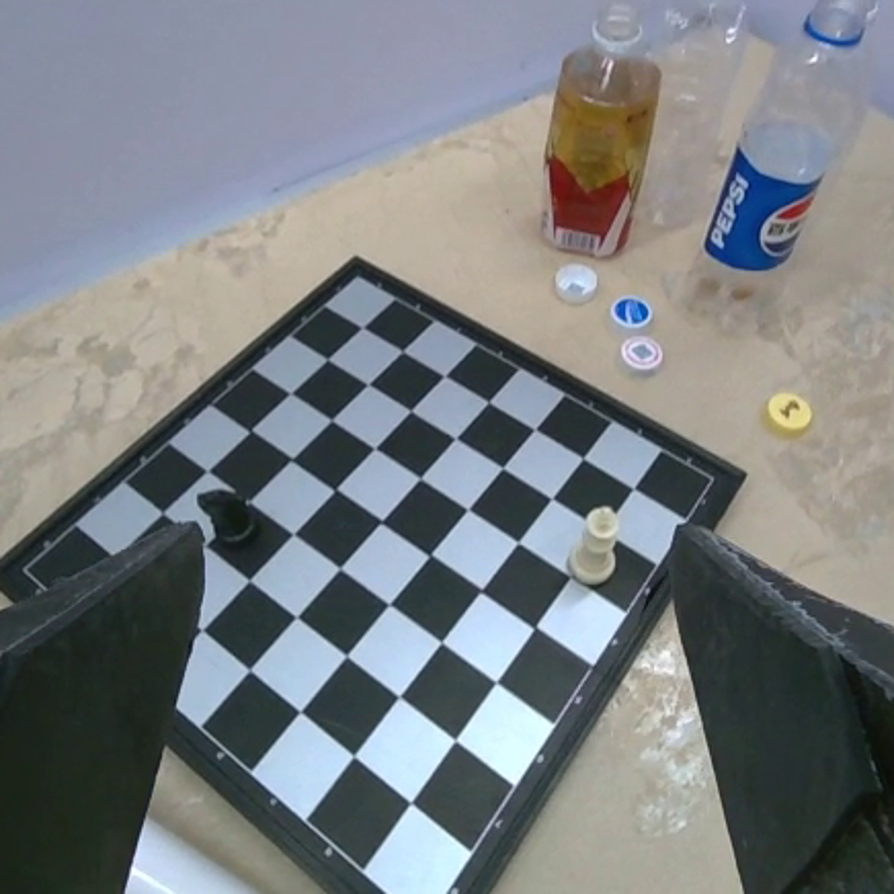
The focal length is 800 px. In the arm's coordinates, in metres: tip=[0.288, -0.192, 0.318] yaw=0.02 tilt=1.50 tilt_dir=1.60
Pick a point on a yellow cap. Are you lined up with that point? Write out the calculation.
Yellow cap: pixel (786, 411)
Spot straight below the gripper: (456, 831)
Error right in the picture ≈ 0.216 m
Error up in the picture ≈ 0.254 m
Picture right, in the arm's axes = (cos(yaw), sin(yaw)) = (cos(0.02), sin(0.02)) = (1.000, 0.020)
Picture up, in the arm's axes = (-sin(yaw), cos(yaw)) = (-0.020, 1.000)
Move = error right × picture right + error up × picture up = 0.216 × (1.000, 0.020) + 0.254 × (-0.020, 1.000) = (0.211, 0.258) m
Goal = tip + move = (0.288, -0.192) + (0.211, 0.258) = (0.499, 0.066) m
Distance to move = √(0.211² + 0.258²) = 0.333 m
Lined up (within 0.02 m)? 0.333 ≥ 0.02, so no
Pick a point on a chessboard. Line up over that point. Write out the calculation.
Chessboard: pixel (404, 667)
Spot straight below the gripper: (456, 831)
Error right in the picture ≈ -0.027 m
Error up in the picture ≈ 0.077 m
Picture right, in the arm's axes = (cos(yaw), sin(yaw)) = (cos(0.02), sin(0.02)) = (1.000, 0.020)
Picture up, in the arm's axes = (-sin(yaw), cos(yaw)) = (-0.020, 1.000)
Move = error right × picture right + error up × picture up = -0.027 × (1.000, 0.020) + 0.077 × (-0.020, 1.000) = (-0.029, 0.076) m
Goal = tip + move = (0.288, -0.192) + (-0.029, 0.076) = (0.259, -0.116) m
Distance to move = √((-0.029)² + 0.076²) = 0.081 m
Lined up to begin with (within 0.02 m)? 0.081 ≥ 0.02, so no
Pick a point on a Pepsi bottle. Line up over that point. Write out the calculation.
Pepsi bottle: pixel (800, 130)
Spot straight below the gripper: (456, 831)
Error right in the picture ≈ 0.194 m
Error up in the picture ≈ 0.332 m
Picture right, in the arm's axes = (cos(yaw), sin(yaw)) = (cos(0.02), sin(0.02)) = (1.000, 0.020)
Picture up, in the arm's axes = (-sin(yaw), cos(yaw)) = (-0.020, 1.000)
Move = error right × picture right + error up × picture up = 0.194 × (1.000, 0.020) + 0.332 × (-0.020, 1.000) = (0.187, 0.336) m
Goal = tip + move = (0.288, -0.192) + (0.187, 0.336) = (0.475, 0.144) m
Distance to move = √(0.187² + 0.336²) = 0.385 m
Lined up to begin with (within 0.02 m)? 0.385 ≥ 0.02, so no
